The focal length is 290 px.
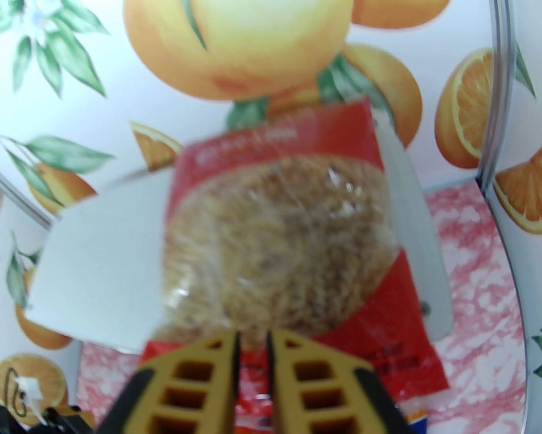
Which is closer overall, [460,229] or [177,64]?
[177,64]

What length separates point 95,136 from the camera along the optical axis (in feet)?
1.543

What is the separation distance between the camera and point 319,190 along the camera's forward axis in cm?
15.2

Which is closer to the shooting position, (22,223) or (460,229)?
(460,229)

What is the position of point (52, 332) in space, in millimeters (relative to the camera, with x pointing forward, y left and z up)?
(639, 642, -403)

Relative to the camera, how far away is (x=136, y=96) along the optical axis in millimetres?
404

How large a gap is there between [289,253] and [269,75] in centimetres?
30.9

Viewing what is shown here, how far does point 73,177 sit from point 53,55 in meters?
0.322

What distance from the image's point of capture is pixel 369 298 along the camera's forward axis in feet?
0.381

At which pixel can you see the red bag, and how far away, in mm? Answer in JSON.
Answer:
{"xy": [279, 237], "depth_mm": 149}

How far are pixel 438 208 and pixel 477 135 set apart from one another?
0.581 feet

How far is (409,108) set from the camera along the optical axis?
38.6 centimetres

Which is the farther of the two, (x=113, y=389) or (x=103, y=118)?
(x=113, y=389)

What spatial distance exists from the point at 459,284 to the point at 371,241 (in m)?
0.421

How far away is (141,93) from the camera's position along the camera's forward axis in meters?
0.399

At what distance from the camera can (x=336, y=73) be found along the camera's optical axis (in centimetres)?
35.7

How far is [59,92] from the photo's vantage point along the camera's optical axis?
38.2 centimetres

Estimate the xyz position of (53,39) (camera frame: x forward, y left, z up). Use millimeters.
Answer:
(296, 323, 267)

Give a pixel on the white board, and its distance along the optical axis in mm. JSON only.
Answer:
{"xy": [98, 262], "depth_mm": 269}
